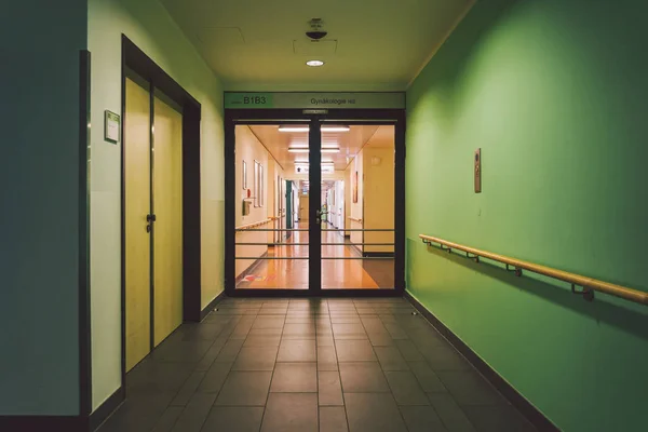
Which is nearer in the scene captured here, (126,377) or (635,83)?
(635,83)

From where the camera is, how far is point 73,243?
85.7 inches

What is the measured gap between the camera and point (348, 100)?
18.2ft

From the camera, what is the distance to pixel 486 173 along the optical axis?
301 cm

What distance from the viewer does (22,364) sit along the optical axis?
7.13 feet

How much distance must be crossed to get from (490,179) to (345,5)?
1844 mm

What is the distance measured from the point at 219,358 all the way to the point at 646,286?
2.91 meters

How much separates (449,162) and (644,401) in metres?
2.59

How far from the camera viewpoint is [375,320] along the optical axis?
14.7 feet

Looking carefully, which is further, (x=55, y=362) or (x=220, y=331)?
(x=220, y=331)

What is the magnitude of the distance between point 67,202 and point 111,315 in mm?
740

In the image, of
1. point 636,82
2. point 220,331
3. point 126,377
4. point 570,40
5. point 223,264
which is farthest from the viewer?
point 223,264

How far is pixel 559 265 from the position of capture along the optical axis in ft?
6.79

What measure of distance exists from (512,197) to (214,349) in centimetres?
270

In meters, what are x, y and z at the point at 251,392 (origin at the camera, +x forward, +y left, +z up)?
(2.71, 0.49, -1.18)

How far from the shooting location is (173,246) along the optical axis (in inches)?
159

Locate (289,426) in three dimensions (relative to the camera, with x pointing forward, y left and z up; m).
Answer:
(2.28, 0.19, -1.18)

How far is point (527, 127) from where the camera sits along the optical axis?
2414 mm

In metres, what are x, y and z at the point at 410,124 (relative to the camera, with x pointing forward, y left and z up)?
(5.38, -1.15, 1.21)

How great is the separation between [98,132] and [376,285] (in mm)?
4816

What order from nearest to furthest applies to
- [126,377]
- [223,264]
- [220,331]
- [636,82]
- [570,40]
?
[636,82]
[570,40]
[126,377]
[220,331]
[223,264]

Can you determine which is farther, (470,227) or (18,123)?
(470,227)

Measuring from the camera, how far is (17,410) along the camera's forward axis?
218cm
